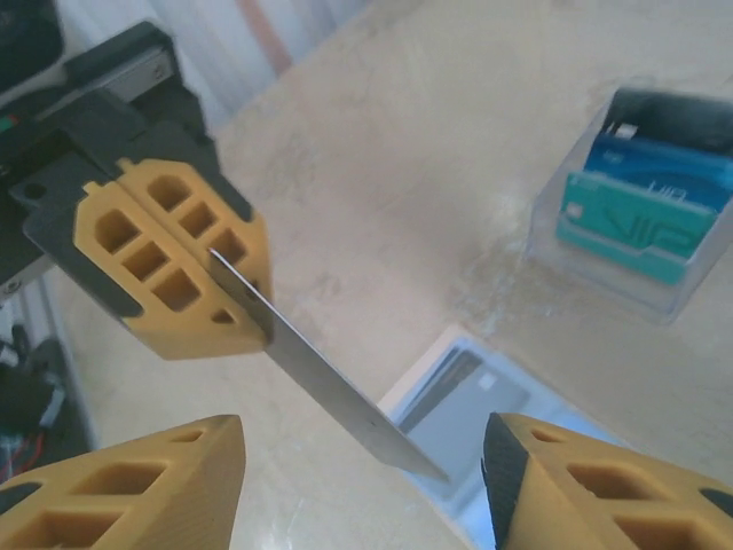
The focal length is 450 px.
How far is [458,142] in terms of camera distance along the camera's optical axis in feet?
1.493

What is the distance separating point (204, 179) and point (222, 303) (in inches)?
1.51

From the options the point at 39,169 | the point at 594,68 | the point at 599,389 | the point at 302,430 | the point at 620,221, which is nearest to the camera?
the point at 39,169

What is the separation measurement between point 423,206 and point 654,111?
192mm

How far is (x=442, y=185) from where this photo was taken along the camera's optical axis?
1.407 ft

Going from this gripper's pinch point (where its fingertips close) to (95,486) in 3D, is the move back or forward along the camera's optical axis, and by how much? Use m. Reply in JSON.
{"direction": "back", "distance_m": 0.025}

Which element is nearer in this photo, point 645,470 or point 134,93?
point 645,470

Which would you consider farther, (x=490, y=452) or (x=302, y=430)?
(x=302, y=430)

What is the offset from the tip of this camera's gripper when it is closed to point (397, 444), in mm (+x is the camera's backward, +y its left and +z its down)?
(-43, -10, 18)

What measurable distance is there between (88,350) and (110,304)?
448 millimetres

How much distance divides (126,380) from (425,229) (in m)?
0.325

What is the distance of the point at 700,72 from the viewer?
0.388 meters

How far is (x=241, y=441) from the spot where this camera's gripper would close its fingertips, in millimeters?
26

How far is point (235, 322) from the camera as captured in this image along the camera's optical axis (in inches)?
5.25

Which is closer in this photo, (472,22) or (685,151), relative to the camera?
(685,151)

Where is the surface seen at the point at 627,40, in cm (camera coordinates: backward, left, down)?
(-44.7, -26.3, -23.2)

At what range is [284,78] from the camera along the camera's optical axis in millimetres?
694

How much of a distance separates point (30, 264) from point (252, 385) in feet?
0.809

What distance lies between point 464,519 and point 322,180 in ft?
1.190

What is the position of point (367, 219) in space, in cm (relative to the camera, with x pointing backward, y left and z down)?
(-44.1, -0.3, -5.1)

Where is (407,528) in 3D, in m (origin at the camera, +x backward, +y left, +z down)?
(-0.272, -0.026, 0.156)

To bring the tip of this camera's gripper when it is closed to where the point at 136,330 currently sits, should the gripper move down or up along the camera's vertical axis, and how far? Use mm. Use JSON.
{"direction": "up", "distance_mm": 18}

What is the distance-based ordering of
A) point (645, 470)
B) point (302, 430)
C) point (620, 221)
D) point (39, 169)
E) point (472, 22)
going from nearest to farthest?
point (645, 470), point (39, 169), point (620, 221), point (302, 430), point (472, 22)

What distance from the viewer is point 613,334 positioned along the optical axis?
29.2 centimetres

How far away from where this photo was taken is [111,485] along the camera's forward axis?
7.2 centimetres

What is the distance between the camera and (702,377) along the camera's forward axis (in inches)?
10.19

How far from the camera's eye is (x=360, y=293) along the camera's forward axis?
391 millimetres
